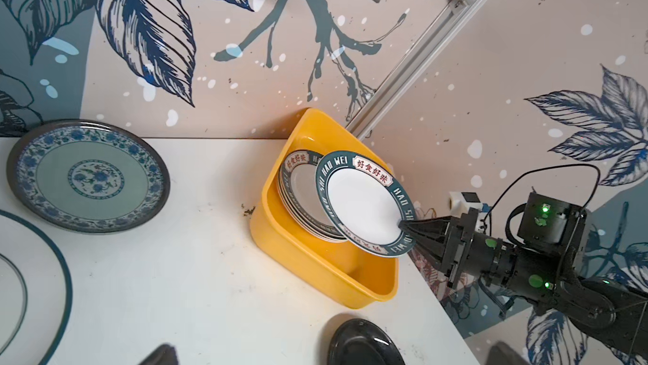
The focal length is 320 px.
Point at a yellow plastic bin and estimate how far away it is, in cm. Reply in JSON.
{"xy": [346, 285], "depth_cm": 44.2}
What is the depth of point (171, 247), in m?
0.38
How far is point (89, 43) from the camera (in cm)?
34.4
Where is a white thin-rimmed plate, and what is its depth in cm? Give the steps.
Position in the image: (365, 200)
Opposite edges: (322, 159), (410, 248)
Apparent span = √((410 − 322)² + (248 − 159)²) = 125 px
Actual span ≈ 18.9 cm
Distance from the camera = focal length × actual span / apparent span = 320 × 18.9 / 125 = 48.4 cm
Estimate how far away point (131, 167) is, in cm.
40.8
